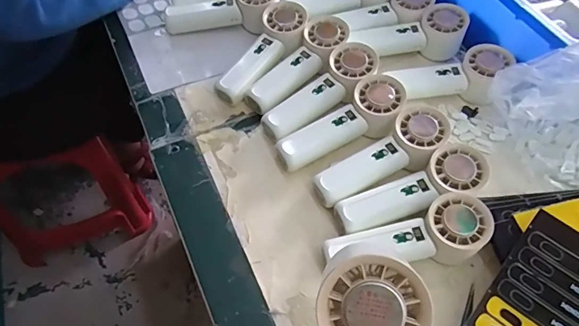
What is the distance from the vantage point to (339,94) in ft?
1.671

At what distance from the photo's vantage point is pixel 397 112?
47.0 cm

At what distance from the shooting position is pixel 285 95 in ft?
1.687

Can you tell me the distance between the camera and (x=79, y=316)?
1083 mm

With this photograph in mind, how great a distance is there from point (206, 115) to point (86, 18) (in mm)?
229

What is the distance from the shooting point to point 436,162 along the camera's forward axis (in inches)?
17.25

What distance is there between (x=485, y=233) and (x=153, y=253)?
98.2 centimetres

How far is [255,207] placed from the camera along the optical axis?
0.451 metres

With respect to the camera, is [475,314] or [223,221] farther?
[223,221]

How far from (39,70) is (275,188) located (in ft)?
1.690

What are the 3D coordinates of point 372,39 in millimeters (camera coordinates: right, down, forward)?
(113, -167, 575)

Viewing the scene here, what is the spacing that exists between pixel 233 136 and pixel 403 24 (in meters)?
0.289

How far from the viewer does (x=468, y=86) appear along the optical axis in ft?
1.781

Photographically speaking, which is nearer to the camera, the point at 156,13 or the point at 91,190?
the point at 156,13

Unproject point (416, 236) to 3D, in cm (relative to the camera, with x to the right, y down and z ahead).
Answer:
(12.0, 6.9, 40.1)

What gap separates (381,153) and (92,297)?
96.9 cm

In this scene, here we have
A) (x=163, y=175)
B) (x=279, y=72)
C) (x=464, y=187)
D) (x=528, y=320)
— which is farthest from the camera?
(x=279, y=72)

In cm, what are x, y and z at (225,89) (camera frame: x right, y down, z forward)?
(-7.7, -8.8, 50.9)

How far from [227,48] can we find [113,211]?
0.671 metres

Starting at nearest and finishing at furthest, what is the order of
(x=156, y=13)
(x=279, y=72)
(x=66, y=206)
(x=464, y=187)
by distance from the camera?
1. (x=464, y=187)
2. (x=279, y=72)
3. (x=156, y=13)
4. (x=66, y=206)

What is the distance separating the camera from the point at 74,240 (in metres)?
1.111

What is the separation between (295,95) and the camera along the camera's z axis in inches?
19.71

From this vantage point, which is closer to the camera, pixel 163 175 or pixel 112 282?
pixel 163 175
